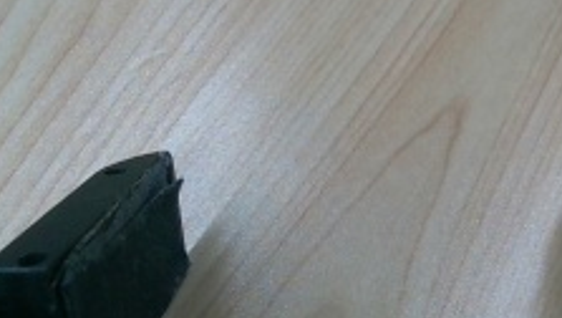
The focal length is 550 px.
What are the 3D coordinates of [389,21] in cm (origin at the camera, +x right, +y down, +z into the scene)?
(2.5, -3.1, 12.4)

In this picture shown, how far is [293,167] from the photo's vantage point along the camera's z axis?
10.9 cm

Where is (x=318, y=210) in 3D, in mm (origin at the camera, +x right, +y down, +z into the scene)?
(7, 10, 104)

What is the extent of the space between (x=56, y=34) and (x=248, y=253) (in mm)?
70

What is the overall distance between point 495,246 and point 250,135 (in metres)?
0.05

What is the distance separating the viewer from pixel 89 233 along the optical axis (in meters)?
0.07

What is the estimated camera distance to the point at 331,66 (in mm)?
120

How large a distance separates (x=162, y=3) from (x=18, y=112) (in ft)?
0.13

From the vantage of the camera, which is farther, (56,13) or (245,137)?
(56,13)

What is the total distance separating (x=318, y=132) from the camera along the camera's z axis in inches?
4.43

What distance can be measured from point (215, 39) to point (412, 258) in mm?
66

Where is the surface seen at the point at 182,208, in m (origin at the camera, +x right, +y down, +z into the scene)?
(-0.019, 0.010, 0.109)

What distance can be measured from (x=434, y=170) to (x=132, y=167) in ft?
0.18

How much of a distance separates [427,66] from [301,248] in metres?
0.05

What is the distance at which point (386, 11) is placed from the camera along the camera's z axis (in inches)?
4.94

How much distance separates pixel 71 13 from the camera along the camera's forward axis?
5.32 inches

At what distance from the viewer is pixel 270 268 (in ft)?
0.33

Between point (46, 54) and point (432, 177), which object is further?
point (46, 54)

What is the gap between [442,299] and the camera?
9.3cm

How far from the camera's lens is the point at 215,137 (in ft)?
0.38

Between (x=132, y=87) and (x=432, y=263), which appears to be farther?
(x=132, y=87)
